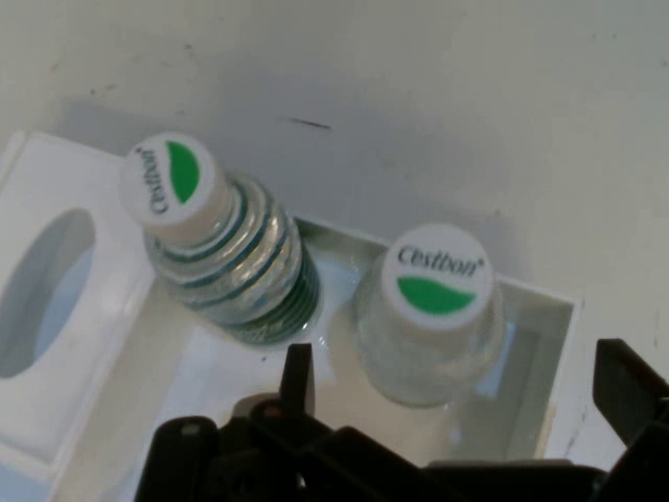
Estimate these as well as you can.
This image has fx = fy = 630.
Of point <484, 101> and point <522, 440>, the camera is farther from point <484, 101>.
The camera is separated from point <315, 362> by 36 centimeters.
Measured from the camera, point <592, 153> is 39 centimeters away.
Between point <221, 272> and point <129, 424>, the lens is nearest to point <221, 272>.
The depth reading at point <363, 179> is 40 centimeters.
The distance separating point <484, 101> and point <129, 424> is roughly 29 centimeters.
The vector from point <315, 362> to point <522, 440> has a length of 12 centimeters.
